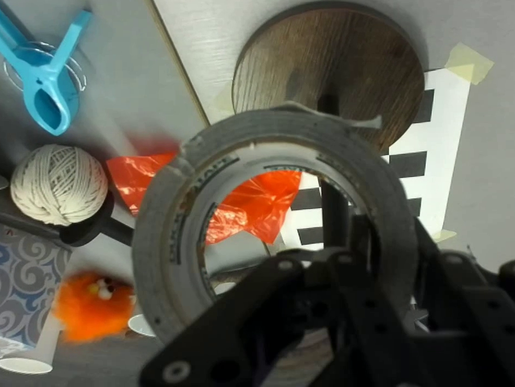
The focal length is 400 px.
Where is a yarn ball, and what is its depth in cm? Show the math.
Position in the image: (57, 180)
Endpoints: (53, 224), (64, 146)
Size in the image = sqrt((64 - 53)**2 + (224 - 146)**2) = 79 px
True size ~ 7.7 cm
Distance from the camera = focal length * true size / size in the image = 400 * 7.7 / 79 = 39.0 cm
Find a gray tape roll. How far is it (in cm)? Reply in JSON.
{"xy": [262, 141], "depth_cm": 14.7}
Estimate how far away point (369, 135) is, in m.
0.386
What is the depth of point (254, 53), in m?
0.325
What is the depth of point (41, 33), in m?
0.316
